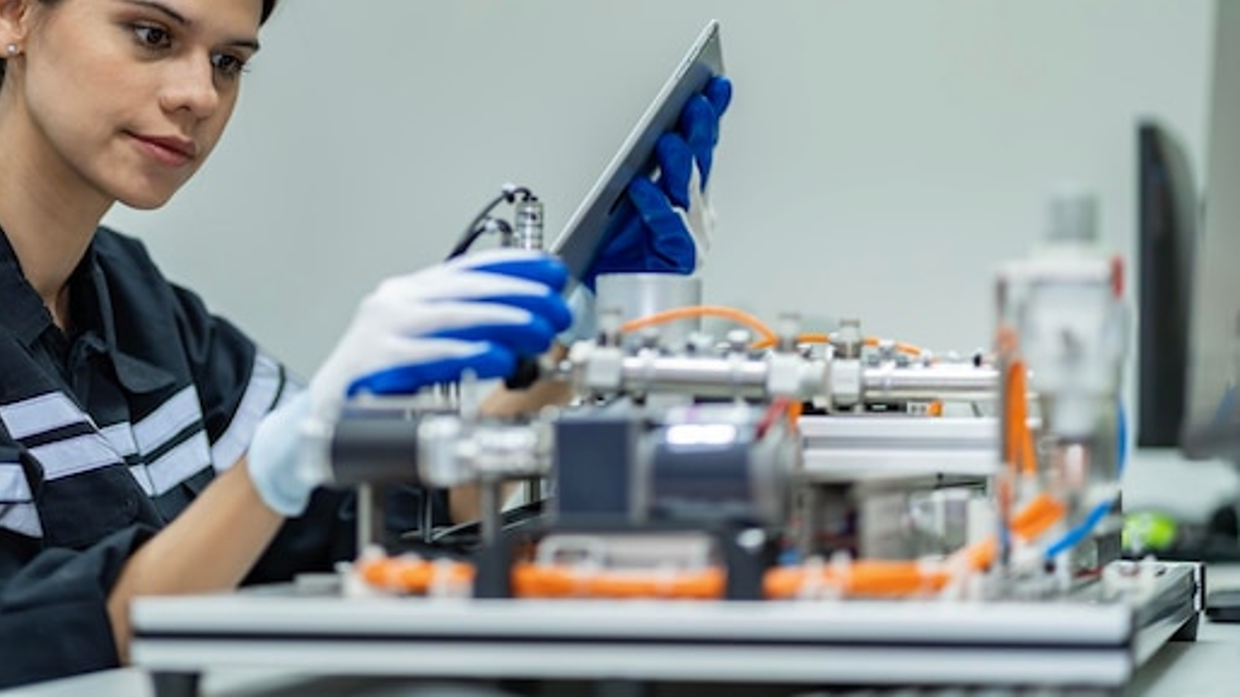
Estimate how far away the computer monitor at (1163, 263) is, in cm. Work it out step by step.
Edge pixels: (1167, 130), (1167, 448)
Physical size ≈ 25.7 cm
Apparent size = 448 - 130 = 318 px
Focal length ≈ 3510 px
Distance from the camera = focal length * physical size / apparent size = 3510 * 25.7 / 318 = 283.7 cm
